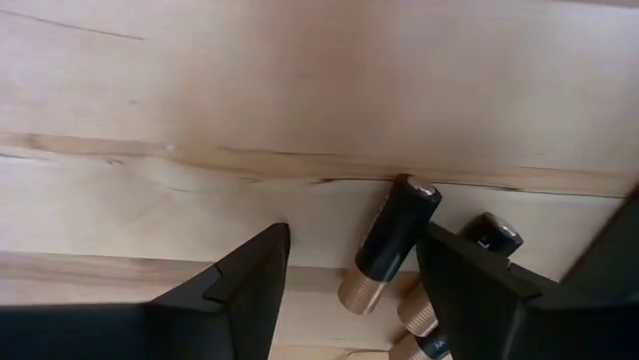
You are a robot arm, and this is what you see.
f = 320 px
Q: Order pixel x=527, y=174 and pixel x=335, y=292 by distance to the camera: which is closest? Answer in a sentence.
A: Comparing pixel x=527, y=174 and pixel x=335, y=292, the smaller distance from the camera belongs to pixel x=527, y=174.
Q: Order pixel x=503, y=291 and pixel x=386, y=161 by distance to the camera: which is closest? Answer in a sentence.
A: Comparing pixel x=503, y=291 and pixel x=386, y=161, the smaller distance from the camera belongs to pixel x=503, y=291.
Q: I'd like to know the distance between pixel x=335, y=292 and pixel x=386, y=161. (Unit: meters) A rough figure will do. Answer in a sentence.
A: The vector from pixel x=335, y=292 to pixel x=386, y=161 has a length of 0.05 m.
Q: For this image, is pixel x=608, y=107 less than 0.04 m away from the camera? Answer yes or no.
A: No
Q: If I'm looking through this camera, how far away is pixel x=149, y=63? (Unit: meters) A rough figure will do. Answer in a sentence.
A: The estimated depth of pixel x=149, y=63 from the camera is 0.08 m.
Q: Pixel x=149, y=63 and pixel x=247, y=162: distance? (Unit: meters) A rough figure will do. Answer in a sentence.
A: Taking depth into account, pixel x=149, y=63 and pixel x=247, y=162 are 0.03 m apart.
Q: How far is pixel x=247, y=162 from where the picture was taken? (Unit: meters) A rough figure will do. Answer in a sentence.
A: The camera is separated from pixel x=247, y=162 by 0.09 m.
